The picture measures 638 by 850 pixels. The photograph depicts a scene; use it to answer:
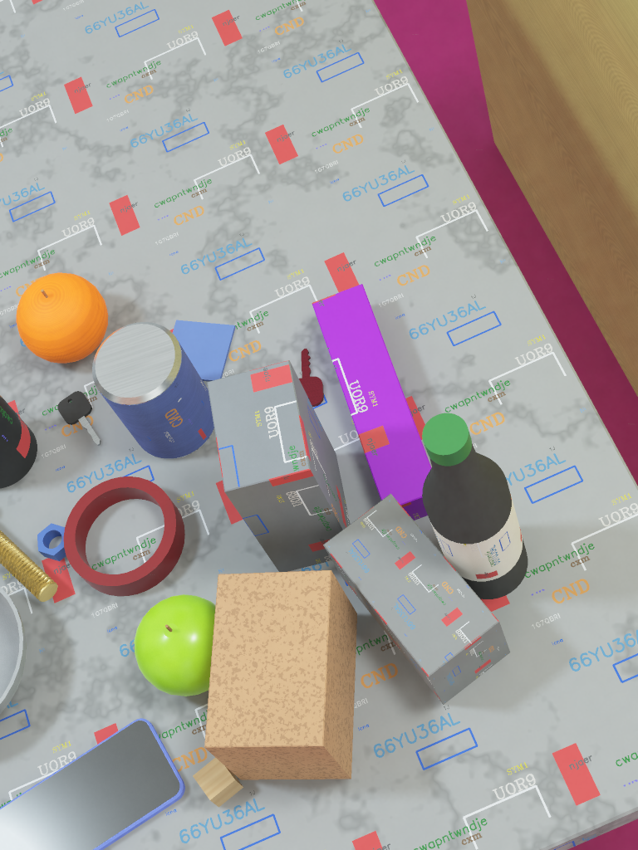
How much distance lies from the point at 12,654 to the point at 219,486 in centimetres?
21.4

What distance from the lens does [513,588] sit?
45.90 inches

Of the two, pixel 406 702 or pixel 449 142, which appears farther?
pixel 449 142

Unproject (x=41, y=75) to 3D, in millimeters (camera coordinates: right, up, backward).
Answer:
(-274, 345, -1511)

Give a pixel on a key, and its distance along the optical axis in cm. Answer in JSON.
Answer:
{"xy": [77, 412], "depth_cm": 132.3}

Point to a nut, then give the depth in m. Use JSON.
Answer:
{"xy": [46, 541], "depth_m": 1.269}

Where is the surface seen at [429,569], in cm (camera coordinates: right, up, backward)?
(8.1, -10.5, -111.3)

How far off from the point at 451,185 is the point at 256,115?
20.9 centimetres

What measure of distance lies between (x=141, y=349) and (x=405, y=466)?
228 mm

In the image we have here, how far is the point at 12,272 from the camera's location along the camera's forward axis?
4.627ft

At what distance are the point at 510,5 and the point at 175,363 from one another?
76.7 centimetres

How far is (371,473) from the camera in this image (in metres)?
1.199

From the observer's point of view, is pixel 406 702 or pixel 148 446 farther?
pixel 148 446

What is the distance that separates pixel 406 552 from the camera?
3.685ft

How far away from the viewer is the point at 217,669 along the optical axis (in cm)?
108.9

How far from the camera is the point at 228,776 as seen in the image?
1.130 meters

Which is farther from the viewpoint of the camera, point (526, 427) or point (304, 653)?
point (526, 427)

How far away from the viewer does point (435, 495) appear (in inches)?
40.89

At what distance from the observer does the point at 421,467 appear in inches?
46.88
